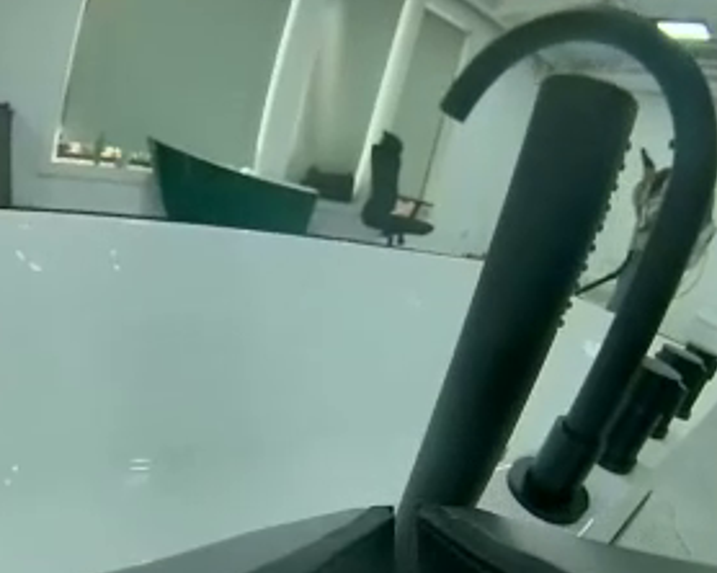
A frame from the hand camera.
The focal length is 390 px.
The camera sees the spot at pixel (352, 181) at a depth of 370.5 cm.
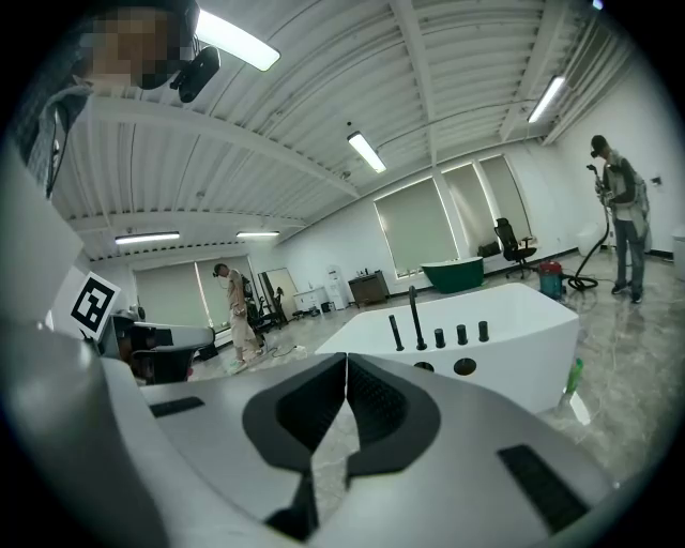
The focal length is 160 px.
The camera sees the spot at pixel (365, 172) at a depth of 315.2 cm.
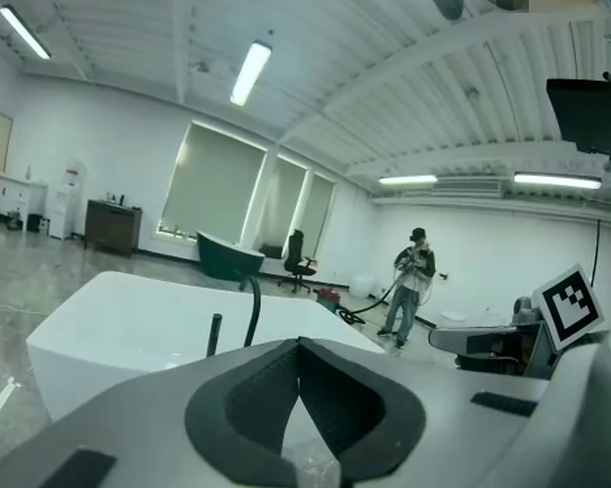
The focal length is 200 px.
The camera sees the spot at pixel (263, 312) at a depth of 132.3 cm.
